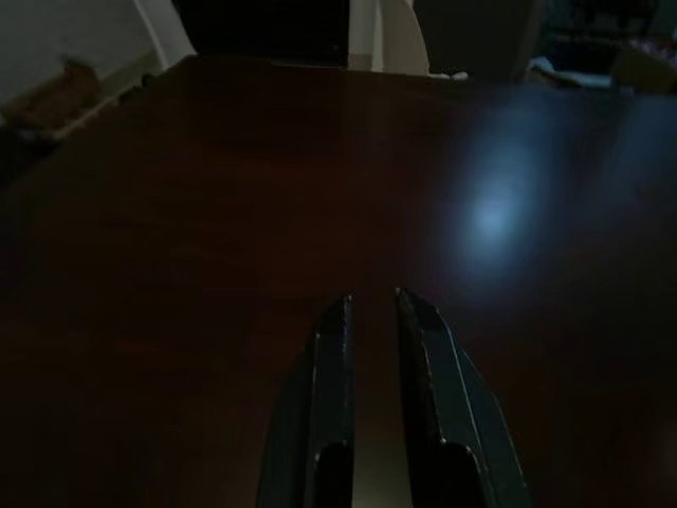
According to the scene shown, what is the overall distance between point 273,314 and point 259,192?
135 millimetres

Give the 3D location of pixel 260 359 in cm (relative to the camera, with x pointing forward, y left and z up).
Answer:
(22.5, 4.3, -5.6)

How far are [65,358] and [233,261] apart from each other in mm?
107

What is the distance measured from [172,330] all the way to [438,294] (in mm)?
158

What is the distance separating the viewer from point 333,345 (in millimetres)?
84

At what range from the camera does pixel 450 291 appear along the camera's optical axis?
0.268 m

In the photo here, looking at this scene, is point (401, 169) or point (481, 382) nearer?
point (481, 382)

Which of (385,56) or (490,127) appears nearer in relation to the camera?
(490,127)

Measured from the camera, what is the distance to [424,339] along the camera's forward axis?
0.084m

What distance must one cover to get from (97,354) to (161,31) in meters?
1.009

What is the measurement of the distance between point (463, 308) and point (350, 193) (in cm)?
14.2

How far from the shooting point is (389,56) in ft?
3.459

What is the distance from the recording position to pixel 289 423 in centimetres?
7.1

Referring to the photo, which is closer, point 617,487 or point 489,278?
point 617,487

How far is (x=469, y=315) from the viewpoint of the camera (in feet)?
0.827

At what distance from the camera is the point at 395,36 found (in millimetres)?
1002

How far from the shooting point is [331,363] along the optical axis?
0.079 m

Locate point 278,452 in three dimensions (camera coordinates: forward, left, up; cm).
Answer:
(6.8, 1.0, -3.2)

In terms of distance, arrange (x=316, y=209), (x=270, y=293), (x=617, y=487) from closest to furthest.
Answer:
(x=617, y=487) < (x=270, y=293) < (x=316, y=209)

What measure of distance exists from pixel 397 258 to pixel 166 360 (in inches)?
6.11

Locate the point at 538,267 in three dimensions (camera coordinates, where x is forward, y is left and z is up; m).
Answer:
(0.289, -0.134, -0.009)

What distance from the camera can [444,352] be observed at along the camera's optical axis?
0.081m

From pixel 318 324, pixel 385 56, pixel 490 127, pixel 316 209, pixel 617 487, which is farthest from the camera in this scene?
pixel 385 56
